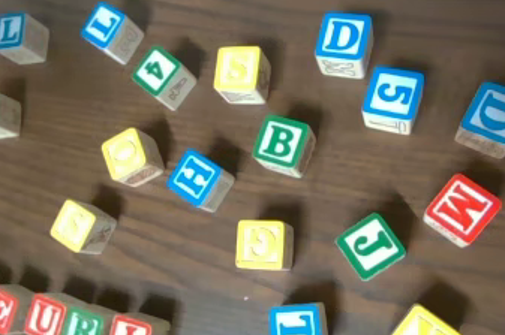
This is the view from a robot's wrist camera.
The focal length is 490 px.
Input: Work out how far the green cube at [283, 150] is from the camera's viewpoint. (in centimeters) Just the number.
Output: 30.8
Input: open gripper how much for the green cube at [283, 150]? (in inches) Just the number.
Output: 1.4
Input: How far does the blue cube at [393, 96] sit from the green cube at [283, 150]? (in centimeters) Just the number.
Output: 7.3
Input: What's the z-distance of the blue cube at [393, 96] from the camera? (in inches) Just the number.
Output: 11.4
